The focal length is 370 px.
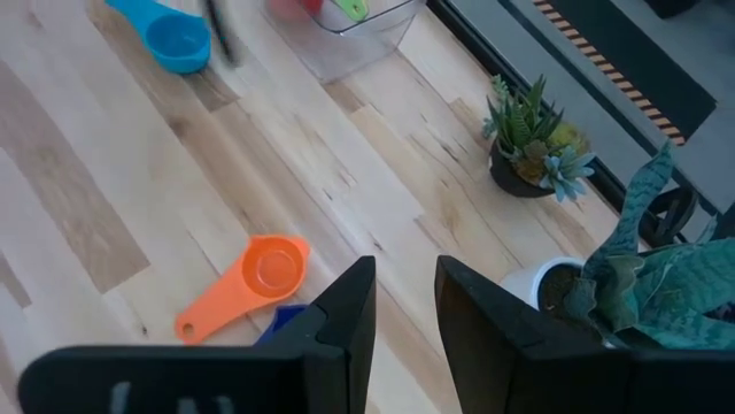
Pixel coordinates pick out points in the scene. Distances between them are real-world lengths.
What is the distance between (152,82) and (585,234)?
0.547 metres

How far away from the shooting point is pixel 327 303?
0.244 ft

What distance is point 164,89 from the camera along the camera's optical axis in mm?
413

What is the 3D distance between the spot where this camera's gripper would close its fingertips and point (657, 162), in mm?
260

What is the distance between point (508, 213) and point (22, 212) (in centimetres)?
50.1

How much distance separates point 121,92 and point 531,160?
444 millimetres

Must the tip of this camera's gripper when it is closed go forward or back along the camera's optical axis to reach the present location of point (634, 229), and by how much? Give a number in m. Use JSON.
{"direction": "forward", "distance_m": 0.198}

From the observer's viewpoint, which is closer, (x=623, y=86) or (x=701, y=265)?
(x=701, y=265)

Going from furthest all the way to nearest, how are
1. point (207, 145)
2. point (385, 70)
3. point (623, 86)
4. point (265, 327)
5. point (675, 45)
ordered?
point (675, 45)
point (623, 86)
point (385, 70)
point (207, 145)
point (265, 327)

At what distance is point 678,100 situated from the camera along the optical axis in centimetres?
189.5

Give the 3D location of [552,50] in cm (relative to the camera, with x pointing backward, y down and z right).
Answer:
(-183.2, -78.5, 88.3)

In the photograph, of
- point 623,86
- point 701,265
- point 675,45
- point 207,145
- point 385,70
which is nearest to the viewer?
point 701,265

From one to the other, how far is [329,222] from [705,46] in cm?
275.9

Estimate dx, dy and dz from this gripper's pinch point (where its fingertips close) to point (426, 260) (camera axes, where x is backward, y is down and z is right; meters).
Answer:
(-0.304, 0.038, 0.048)

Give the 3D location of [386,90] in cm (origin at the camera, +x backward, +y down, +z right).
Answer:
(-48.2, -15.3, 1.6)

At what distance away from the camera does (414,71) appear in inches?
19.84

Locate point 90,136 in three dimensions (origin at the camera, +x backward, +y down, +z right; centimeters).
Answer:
(-37.7, -7.4, -28.9)

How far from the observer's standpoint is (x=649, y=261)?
28.8 centimetres

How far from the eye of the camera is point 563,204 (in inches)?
18.96

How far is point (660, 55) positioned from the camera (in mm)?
1993

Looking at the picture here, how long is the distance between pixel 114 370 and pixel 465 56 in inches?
22.59

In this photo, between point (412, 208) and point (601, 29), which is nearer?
point (412, 208)

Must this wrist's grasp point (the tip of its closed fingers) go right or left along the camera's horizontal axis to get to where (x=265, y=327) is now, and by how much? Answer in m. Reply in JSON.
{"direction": "left", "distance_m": 0.112}

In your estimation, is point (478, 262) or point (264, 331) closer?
point (264, 331)

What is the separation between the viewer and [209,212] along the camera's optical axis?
377 millimetres

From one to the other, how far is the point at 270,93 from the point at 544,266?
35.5cm

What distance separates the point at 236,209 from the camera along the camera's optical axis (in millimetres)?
385
